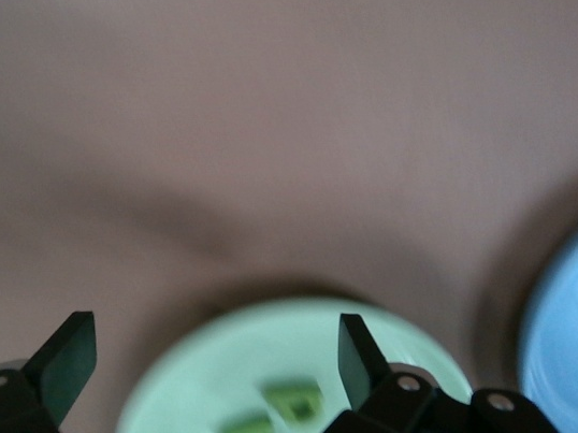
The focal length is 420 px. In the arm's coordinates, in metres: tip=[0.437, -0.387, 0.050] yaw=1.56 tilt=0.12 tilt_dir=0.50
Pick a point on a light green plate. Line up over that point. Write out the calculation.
Light green plate: at (202, 389)
Where the gripper would land: (216, 273)
Offset right in the picture ≈ -0.010 m
Offset up in the picture ≈ -0.064 m
Picture right, in the arm's axes = (cos(yaw), sin(yaw)) = (cos(1.56), sin(1.56)) = (0.011, 1.000)
Picture up, in the arm's axes = (-sin(yaw), cos(yaw)) = (-1.000, 0.011)
Move = offset right * picture right + offset up * picture up = -0.010 * (0.011, 1.000) + (-0.064) * (-1.000, 0.011) = (0.064, -0.011) m
Target = tip + move = (0.437, -0.387) + (0.064, -0.011) = (0.501, -0.398) m
Distance to move = sqrt(0.064^2 + (-0.011)^2) = 0.065 m
Lined up before moving (within 0.02 m)? 0.065 >= 0.02, so no
